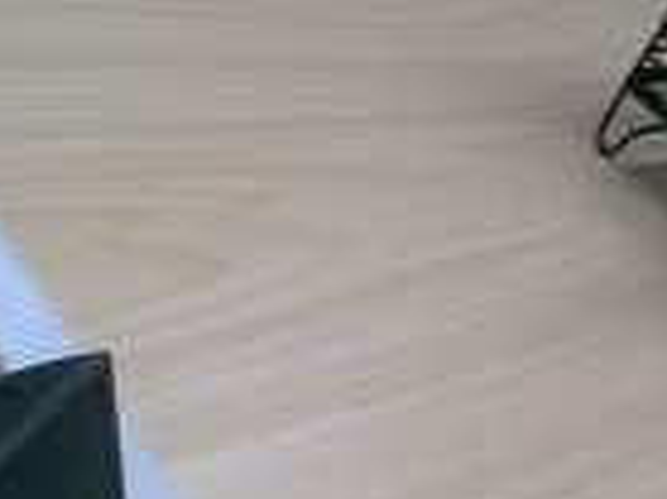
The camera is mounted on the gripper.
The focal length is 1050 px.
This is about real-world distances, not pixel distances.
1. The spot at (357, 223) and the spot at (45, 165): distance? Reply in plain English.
As the crow flies, the spot at (357, 223) to the spot at (45, 165) is 3.1 inches.
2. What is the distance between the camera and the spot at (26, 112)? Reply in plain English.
The spot at (26, 112) appears at a camera distance of 10.6 inches.
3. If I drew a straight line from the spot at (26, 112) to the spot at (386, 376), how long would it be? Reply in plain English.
Going straight from the spot at (26, 112) to the spot at (386, 376) covers 4.4 inches.
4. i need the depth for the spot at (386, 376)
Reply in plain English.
The distance between the lens and the spot at (386, 376) is 9.4 inches.
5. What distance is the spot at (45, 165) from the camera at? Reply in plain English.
The camera's distance to the spot at (45, 165) comes out to 10.1 inches.
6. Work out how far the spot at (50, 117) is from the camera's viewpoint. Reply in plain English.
The depth of the spot at (50, 117) is 10.7 inches.
